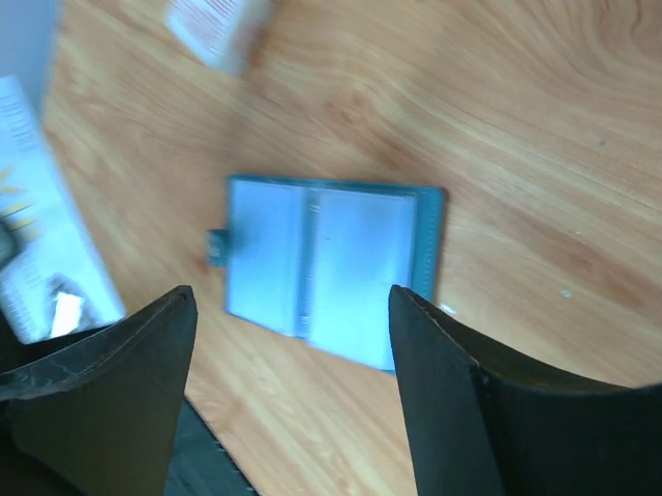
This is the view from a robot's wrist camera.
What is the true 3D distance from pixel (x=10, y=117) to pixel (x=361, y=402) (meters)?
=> about 0.226 m
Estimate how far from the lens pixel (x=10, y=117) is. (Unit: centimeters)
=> about 13.0 cm
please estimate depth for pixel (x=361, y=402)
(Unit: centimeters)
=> about 26.9 cm
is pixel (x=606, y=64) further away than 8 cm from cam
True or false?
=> true
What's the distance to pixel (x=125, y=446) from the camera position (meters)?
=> about 0.085 m
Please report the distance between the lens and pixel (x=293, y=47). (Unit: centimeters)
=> about 27.7 cm
